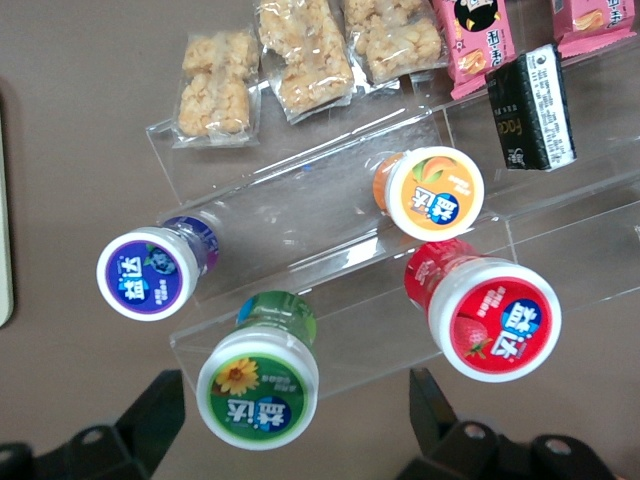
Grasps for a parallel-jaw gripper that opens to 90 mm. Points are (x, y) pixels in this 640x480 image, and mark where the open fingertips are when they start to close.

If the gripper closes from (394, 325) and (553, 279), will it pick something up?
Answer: Yes

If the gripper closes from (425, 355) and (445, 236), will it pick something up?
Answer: Yes

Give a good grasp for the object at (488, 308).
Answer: [[422, 355], [526, 246]]

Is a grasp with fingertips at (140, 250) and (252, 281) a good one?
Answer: No

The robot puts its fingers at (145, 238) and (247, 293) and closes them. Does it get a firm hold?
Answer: No

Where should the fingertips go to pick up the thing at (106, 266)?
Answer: [[131, 215], [196, 313]]

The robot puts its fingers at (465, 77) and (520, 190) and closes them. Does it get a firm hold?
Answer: No

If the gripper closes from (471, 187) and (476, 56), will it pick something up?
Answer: No

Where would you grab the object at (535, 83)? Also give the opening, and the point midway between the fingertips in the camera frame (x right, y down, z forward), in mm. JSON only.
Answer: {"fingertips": [[516, 49], [525, 179]], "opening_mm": 88, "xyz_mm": [137, -87, 267]}

